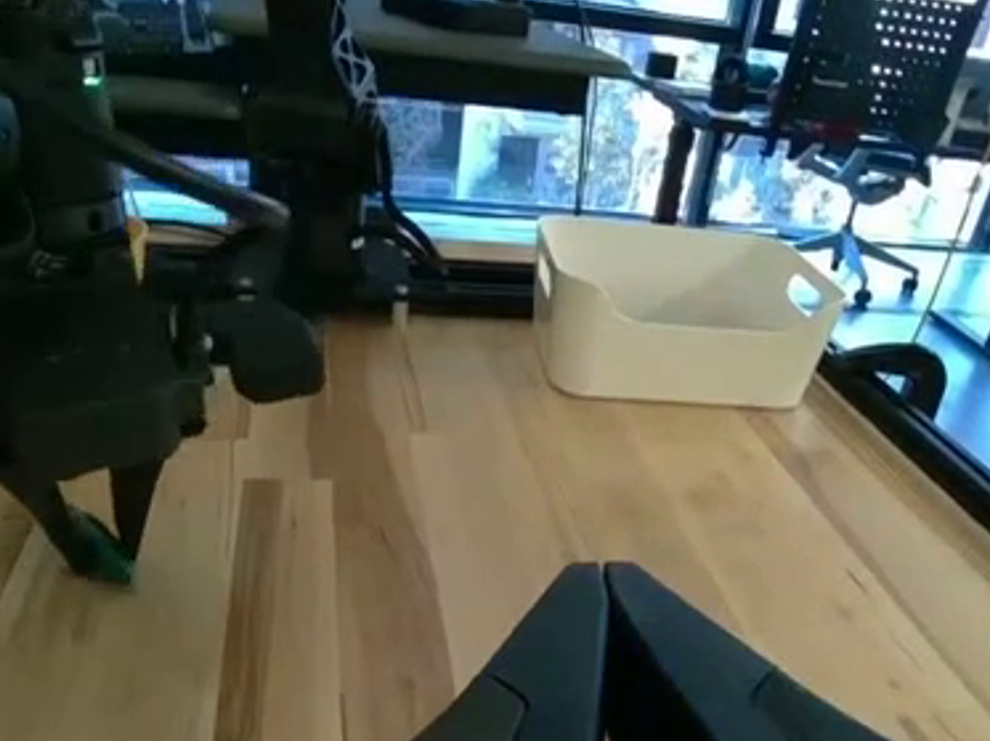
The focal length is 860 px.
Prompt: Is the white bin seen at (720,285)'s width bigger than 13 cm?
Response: Yes

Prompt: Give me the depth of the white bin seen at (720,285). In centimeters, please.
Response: 66.4 cm

